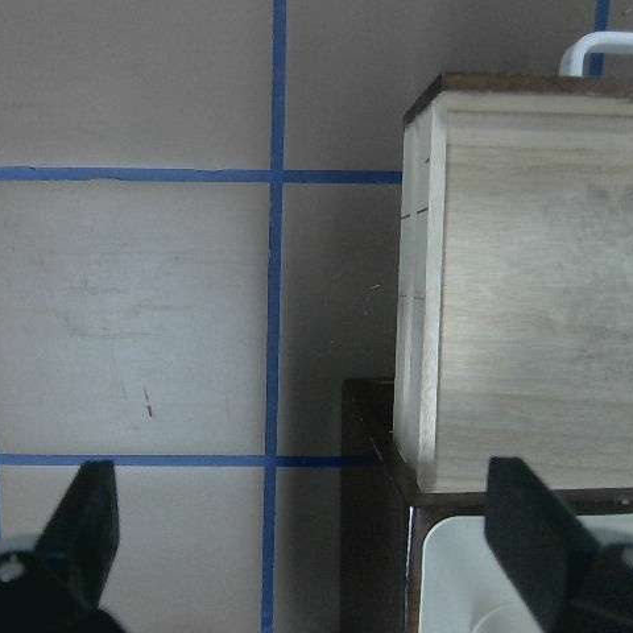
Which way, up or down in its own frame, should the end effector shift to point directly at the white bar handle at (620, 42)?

up

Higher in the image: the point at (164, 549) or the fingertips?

the fingertips

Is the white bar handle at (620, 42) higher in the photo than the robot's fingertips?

yes

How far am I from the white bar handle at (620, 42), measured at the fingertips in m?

approx. 0.319m

